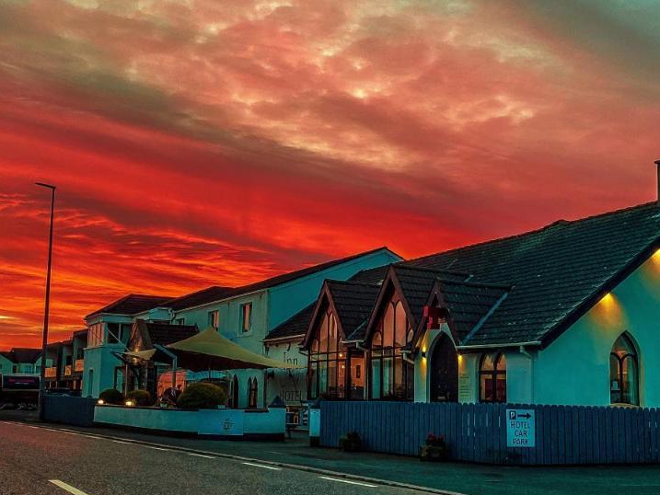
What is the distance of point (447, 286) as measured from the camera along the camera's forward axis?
26758 mm

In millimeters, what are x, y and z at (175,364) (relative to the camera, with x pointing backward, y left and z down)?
(-30000, 5691, 4344)

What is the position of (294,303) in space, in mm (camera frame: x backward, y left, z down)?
(-47840, 2095, 3302)

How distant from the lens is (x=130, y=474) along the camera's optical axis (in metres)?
12.8

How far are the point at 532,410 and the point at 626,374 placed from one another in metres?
7.78

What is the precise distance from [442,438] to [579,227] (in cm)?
1352

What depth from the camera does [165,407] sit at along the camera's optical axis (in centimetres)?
2998

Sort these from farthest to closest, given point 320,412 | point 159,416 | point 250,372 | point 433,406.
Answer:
point 250,372 > point 159,416 > point 320,412 > point 433,406

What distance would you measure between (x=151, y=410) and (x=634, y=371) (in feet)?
56.3

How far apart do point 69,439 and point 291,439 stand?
27.5 ft

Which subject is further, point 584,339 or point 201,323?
point 201,323

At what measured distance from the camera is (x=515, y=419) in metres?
18.8

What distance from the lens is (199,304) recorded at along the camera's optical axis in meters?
56.9

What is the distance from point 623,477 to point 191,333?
35048 mm

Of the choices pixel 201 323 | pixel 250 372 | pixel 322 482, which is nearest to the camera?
pixel 322 482

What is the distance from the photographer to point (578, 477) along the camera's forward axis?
16372 millimetres

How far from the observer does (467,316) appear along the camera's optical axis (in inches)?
1033

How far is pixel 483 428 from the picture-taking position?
19.3 metres

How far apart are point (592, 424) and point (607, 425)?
1.77ft

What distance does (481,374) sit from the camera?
83.2ft

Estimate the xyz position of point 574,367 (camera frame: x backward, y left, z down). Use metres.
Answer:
(-23.96, -7.30, 3.59)

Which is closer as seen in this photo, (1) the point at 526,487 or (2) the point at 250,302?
(1) the point at 526,487

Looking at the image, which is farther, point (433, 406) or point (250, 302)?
point (250, 302)
